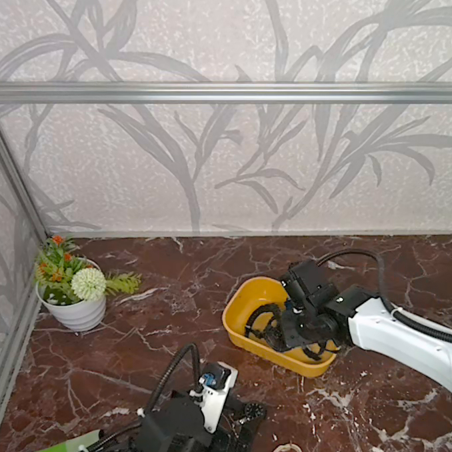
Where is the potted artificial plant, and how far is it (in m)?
(73, 289), 0.940 m
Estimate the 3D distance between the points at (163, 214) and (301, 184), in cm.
35.1
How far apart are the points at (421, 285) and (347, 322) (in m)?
0.538
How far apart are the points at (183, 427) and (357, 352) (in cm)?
53.8
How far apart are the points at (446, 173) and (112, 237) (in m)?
0.826
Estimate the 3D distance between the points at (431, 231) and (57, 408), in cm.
97.3
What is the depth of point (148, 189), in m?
1.169
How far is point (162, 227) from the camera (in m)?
1.258
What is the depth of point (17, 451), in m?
0.889
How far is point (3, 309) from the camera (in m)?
1.098
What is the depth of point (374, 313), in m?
0.653
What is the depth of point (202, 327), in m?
1.058
